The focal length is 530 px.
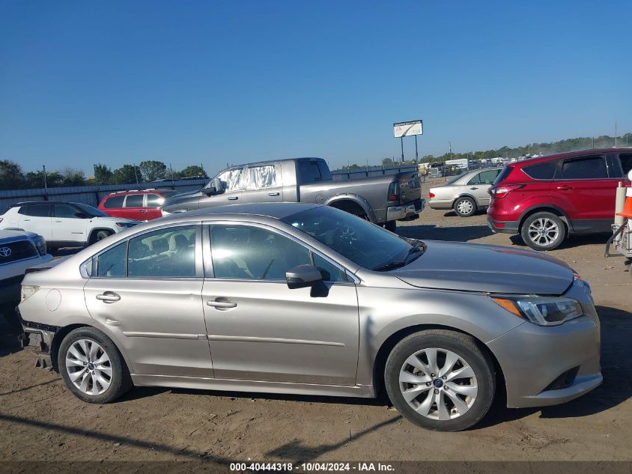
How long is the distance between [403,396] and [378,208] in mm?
7579

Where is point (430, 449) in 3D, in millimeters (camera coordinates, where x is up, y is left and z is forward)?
(-1392, -747, 3452)

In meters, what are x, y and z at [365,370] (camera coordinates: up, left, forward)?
(-0.96, -0.36, 3.78)

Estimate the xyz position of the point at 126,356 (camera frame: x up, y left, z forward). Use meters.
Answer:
(-1.02, 1.62, 4.50)

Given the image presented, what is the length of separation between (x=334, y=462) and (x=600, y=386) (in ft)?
7.25

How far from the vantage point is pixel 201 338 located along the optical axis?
4195 mm

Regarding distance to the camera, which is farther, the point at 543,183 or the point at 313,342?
the point at 543,183

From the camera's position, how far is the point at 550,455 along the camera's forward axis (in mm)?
3261

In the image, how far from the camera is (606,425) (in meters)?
3.53

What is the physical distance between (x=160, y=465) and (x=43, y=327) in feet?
6.66

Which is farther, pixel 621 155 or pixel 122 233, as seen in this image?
pixel 621 155

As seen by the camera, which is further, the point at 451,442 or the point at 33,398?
the point at 33,398

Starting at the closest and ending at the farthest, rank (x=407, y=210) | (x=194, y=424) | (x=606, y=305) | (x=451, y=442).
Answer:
(x=451, y=442) < (x=194, y=424) < (x=606, y=305) < (x=407, y=210)

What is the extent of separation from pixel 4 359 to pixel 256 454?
417cm

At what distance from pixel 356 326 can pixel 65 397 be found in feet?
9.83

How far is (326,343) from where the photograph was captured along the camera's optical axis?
3842 millimetres

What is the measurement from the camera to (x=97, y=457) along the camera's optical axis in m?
3.77

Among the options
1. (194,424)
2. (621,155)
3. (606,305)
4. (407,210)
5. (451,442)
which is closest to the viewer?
(451,442)

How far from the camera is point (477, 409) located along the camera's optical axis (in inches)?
139

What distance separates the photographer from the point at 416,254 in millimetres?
4516

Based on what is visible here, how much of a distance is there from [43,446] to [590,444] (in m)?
3.88

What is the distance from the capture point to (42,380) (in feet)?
17.8

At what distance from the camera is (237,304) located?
4082mm
